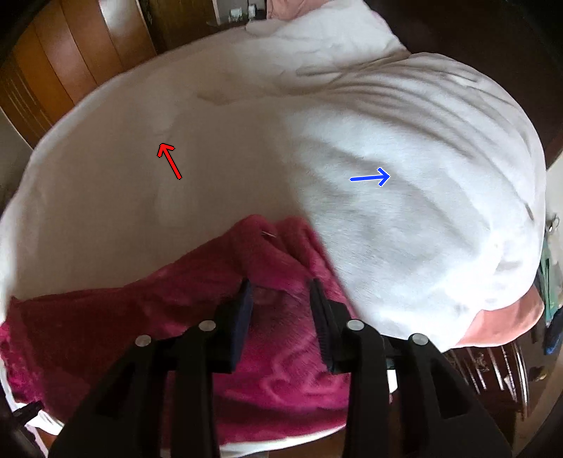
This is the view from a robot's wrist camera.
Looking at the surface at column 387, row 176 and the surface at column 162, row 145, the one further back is the surface at column 162, row 145.
